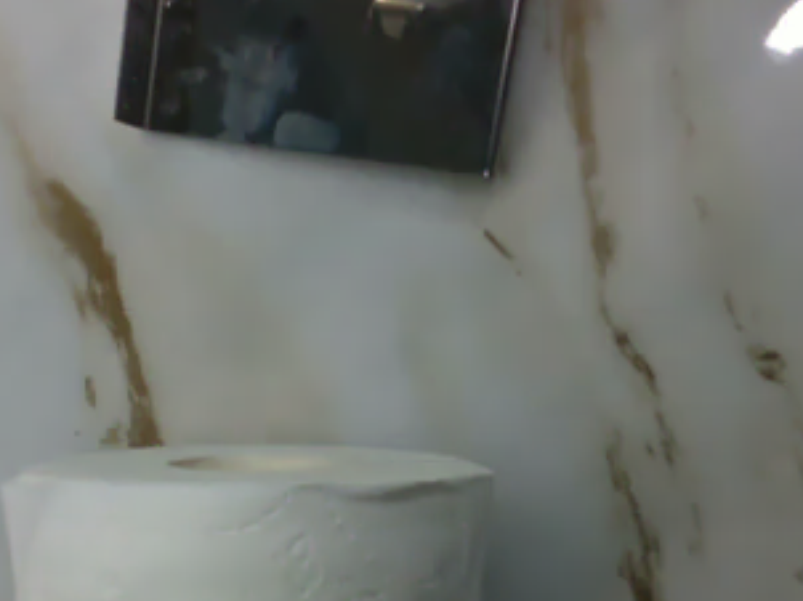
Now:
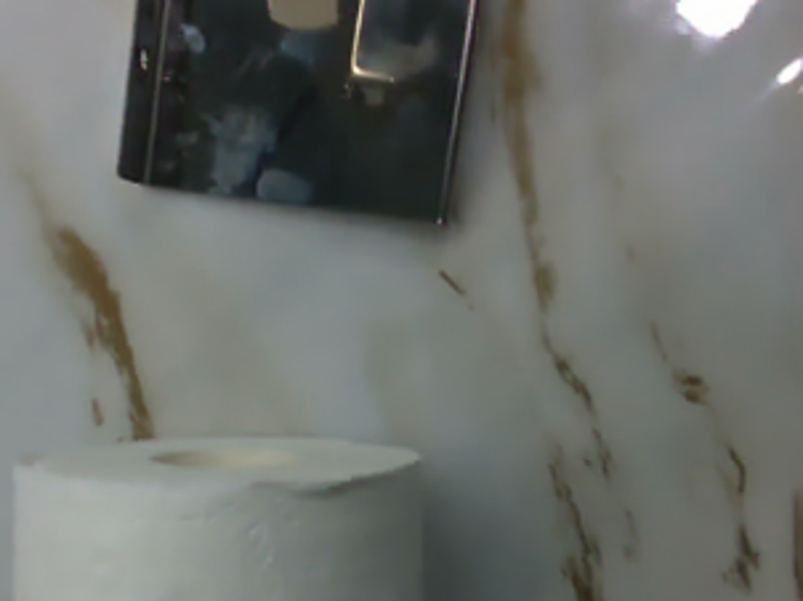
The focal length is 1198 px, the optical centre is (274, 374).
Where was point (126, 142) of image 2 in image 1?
[124, 79]
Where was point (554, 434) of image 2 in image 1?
[612, 418]
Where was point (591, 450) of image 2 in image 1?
[653, 436]
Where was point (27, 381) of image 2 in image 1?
[11, 355]
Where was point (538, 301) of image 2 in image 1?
[596, 265]
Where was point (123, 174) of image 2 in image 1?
[120, 117]
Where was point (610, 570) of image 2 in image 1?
[671, 568]
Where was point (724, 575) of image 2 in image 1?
[799, 573]
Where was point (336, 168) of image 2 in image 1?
[367, 112]
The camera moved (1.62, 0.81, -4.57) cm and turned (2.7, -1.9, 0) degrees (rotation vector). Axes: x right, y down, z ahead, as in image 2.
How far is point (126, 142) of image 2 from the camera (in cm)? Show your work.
In image 1: (124, 79)
Lens distortion: small
Without the rotation = (124, 79) rotated by (-2.7, 1.9, 0) degrees = (166, 139)
Shift in x = 166 - 126 = 40 px
Pixels from centre = 166 - 274 = -108 px
Depth = (focal length * move right - pixels from centre * move ahead) / shift = (1198 * 1.62 - (-108) * (-4.57)) / 40 = (1940.76 - 493.56) / 40 = 1447.2 / 40 = 36.2 cm
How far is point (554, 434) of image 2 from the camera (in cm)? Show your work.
In image 1: (612, 418)
Lens distortion: small
Without the rotation = (612, 418) rotated by (-2.7, 1.9, 0) degrees = (656, 475)
Shift in x = 656 - 554 = 102 px
Pixels from centre = 656 - 274 = 382 px
Depth = (focal length * move right - pixels from centre * move ahead) / shift = (1198 * 1.62 - 382 * (-4.57)) / 102 = (1940.76 - (-1745.74)) / 102 = 3686.5 / 102 = 36.1 cm
